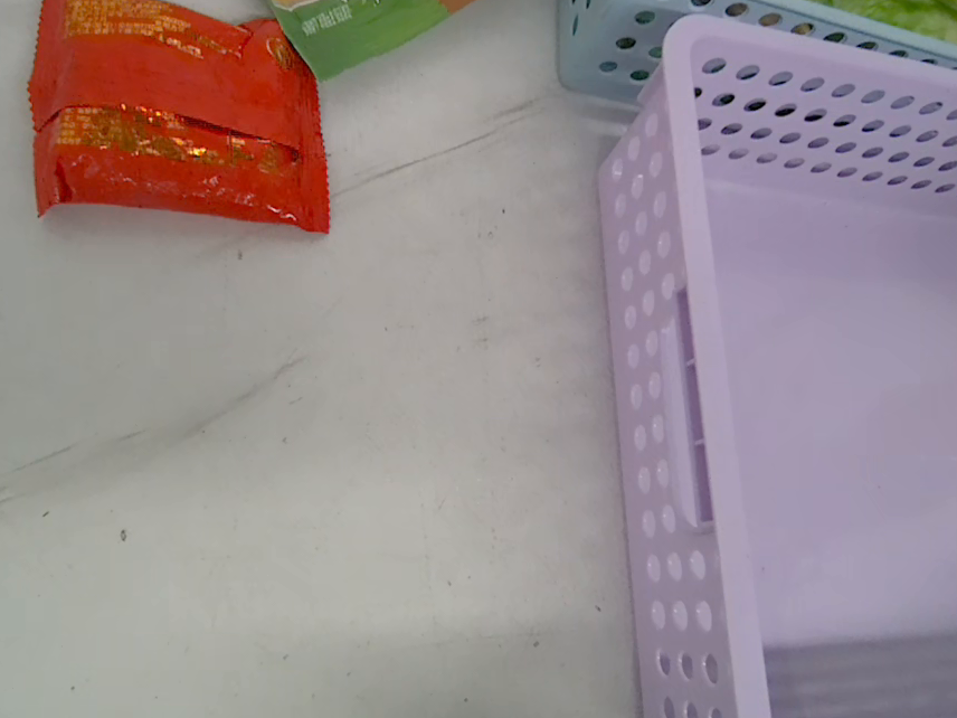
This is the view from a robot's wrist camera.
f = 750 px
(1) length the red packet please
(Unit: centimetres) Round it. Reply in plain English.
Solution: Roughly 10 cm at its longest.
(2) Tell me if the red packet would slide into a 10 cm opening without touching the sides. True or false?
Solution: true
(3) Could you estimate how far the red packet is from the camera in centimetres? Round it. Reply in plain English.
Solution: Roughly 26 cm.
